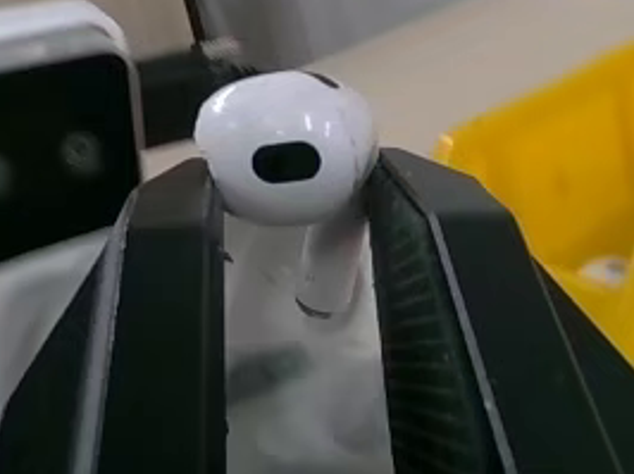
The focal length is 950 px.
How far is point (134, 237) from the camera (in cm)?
7.6
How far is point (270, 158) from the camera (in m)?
0.10
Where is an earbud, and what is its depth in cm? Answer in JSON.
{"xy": [282, 151], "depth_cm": 9.7}
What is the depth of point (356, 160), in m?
0.10
